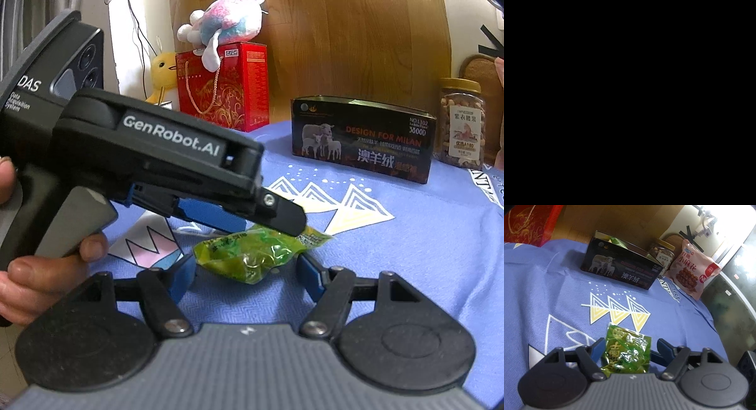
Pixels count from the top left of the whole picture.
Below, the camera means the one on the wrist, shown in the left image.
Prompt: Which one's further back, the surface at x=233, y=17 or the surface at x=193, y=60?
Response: surface at x=193, y=60

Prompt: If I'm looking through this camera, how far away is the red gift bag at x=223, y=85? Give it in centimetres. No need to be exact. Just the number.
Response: 45

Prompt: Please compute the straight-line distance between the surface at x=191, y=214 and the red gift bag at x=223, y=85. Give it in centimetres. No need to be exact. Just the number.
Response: 38

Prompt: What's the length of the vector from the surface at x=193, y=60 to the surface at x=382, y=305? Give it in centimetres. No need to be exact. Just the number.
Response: 56

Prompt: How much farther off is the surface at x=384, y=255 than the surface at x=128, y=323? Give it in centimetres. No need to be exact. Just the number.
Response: 9

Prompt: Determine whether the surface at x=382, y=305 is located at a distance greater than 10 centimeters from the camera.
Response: no

